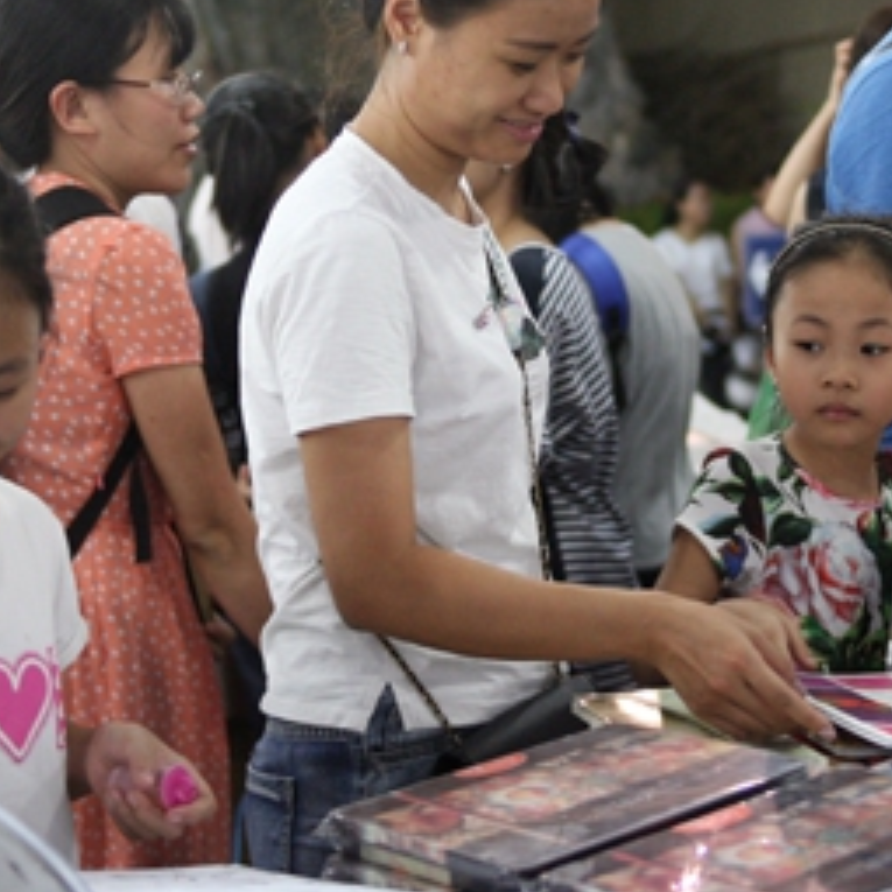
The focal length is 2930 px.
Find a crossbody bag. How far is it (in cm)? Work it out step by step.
Position in the image: (564, 683)
Edge pixels: (494, 257), (508, 753)
Size in the image = √((508 − 494)² + (753 − 257)²) = 496 px
Physical size ≈ 35.5 cm
Depth = focal length × physical size ÷ size in the image = 2930 × 35.5 ÷ 496 = 209.7 cm
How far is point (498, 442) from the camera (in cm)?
208.0
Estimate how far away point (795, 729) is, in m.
1.959
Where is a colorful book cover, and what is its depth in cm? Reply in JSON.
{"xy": [781, 869], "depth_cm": 166.6}
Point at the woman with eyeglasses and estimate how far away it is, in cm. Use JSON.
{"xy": [124, 362], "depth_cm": 246.8}
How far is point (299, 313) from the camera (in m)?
1.965
